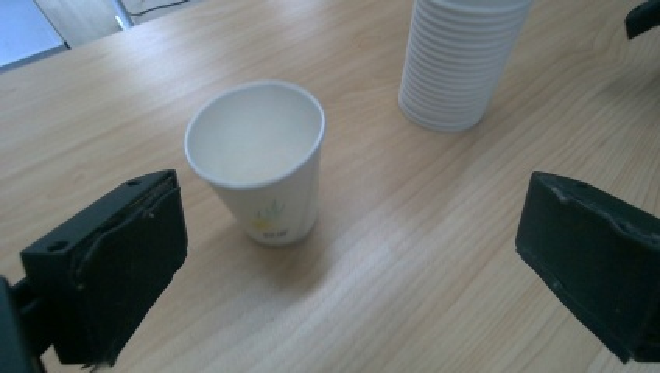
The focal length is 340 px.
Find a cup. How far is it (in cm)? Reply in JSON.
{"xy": [256, 131], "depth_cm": 20.1}
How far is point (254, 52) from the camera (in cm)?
35.5
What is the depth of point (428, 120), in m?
0.269
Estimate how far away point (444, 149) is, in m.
0.263
